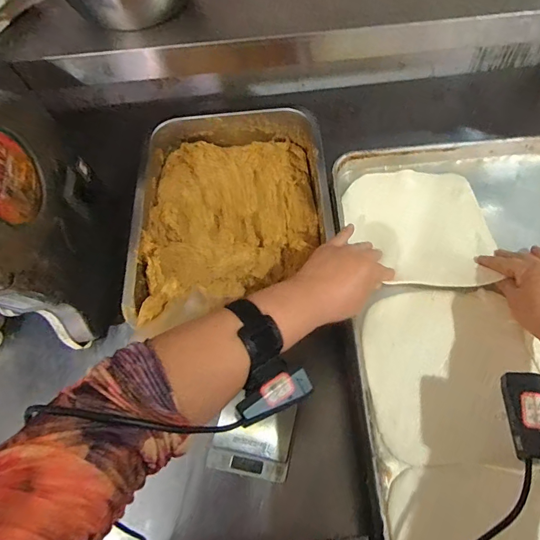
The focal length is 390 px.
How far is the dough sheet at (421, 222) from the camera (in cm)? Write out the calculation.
Opposite edges: (351, 239), (494, 240)
Real size: about 18.8 cm
Size in the image = sqrt((494 - 351)^2 + (240 - 239)^2) = 143 px
Distance = focal length * real size / size in the image = 390 * 18.8 / 143 = 51.3 cm
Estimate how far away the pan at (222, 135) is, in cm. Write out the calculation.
Opposite edges: (309, 113), (125, 322)
Real size: about 39.3 cm
Size in the image = sqrt((309 - 125)^2 + (322 - 113)^2) = 278 px
Distance = focal length * real size / size in the image = 390 * 39.3 / 278 = 55.1 cm
